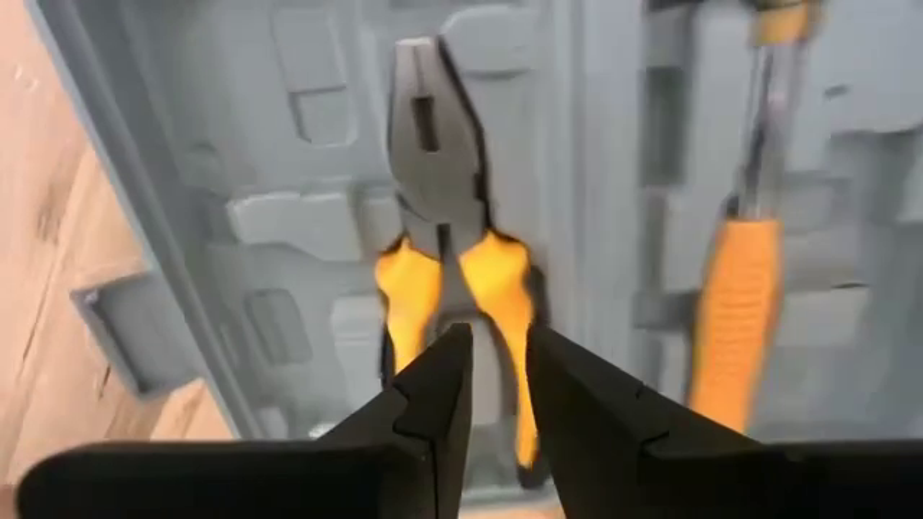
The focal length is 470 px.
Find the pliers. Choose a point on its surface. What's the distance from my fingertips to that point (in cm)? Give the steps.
Where the fingertips would meet: pixel (509, 345), depth ≈ 11.0 cm
Pliers: pixel (434, 129), depth ≈ 12.8 cm
Ahead = object depth - fingertip depth = 12.8 - 11.0 = 1.8 cm
Right of the fingertips ≈ -1.9 cm
Down from the fingertips ≈ -5.6 cm
Distance = sqrt(ahead^2 + right^2 + down^2) = sqrt(1.8^2 + (-1.9)^2 + (-5.6)^2) = 6.2 cm
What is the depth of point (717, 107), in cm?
12.5
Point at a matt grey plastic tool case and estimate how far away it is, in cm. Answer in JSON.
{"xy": [228, 88], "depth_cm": 13.1}
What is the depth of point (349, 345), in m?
0.156
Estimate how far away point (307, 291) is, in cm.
15.8
